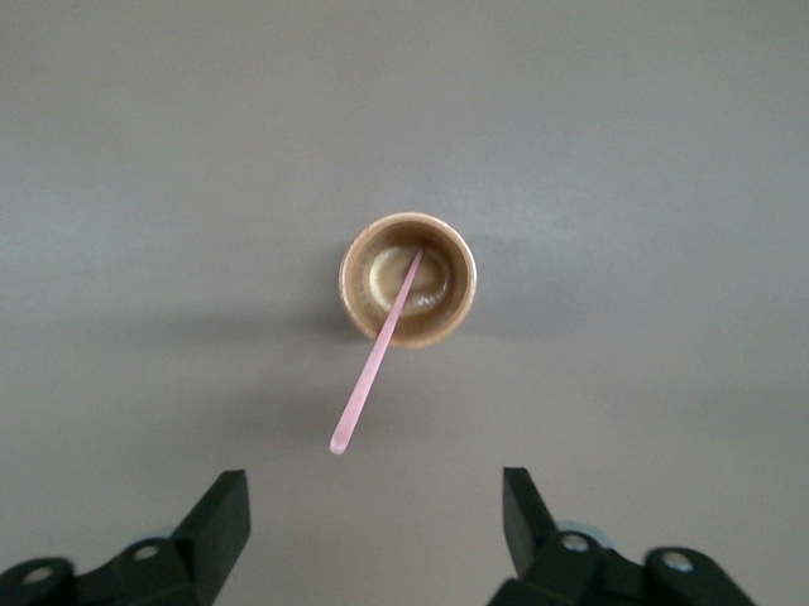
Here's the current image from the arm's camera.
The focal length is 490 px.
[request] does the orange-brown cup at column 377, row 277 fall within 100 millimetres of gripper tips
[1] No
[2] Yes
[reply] 1
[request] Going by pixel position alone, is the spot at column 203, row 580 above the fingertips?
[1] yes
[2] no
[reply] 2
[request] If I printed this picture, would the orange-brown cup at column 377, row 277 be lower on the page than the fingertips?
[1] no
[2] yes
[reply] 1
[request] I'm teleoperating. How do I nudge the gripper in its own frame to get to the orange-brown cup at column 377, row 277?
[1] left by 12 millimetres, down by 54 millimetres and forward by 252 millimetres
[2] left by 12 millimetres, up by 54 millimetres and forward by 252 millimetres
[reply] 2
